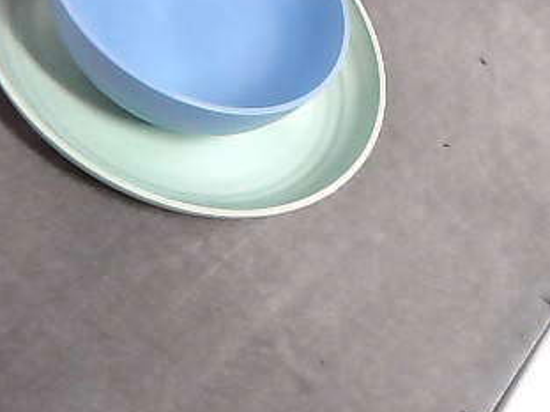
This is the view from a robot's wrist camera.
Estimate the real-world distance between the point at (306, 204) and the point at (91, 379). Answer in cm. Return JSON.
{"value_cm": 12.2}
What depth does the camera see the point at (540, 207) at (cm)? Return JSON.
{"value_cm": 46.6}
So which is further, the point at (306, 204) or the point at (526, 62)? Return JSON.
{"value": "point at (526, 62)"}
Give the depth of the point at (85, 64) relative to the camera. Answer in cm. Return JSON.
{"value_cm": 33.4}
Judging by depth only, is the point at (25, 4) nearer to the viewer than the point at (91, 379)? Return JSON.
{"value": false}
